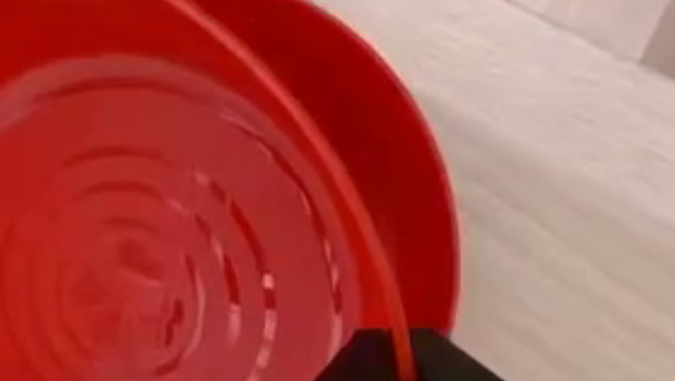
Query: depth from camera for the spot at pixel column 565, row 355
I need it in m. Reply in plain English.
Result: The camera is separated from the spot at pixel column 565, row 355 by 0.195 m.
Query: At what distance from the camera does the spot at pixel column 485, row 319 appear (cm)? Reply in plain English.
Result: Seen from the camera, the spot at pixel column 485, row 319 lies at a depth of 19.8 cm.
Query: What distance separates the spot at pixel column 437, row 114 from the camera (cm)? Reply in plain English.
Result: Looking through the camera, the spot at pixel column 437, row 114 is about 20.8 cm away.
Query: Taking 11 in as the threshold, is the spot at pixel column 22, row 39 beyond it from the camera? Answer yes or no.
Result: No.
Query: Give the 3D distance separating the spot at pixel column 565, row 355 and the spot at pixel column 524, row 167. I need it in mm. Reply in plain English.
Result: From the spot at pixel column 565, row 355 to the spot at pixel column 524, row 167 it is 48 mm.
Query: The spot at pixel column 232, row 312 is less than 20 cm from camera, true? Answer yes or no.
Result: Yes.
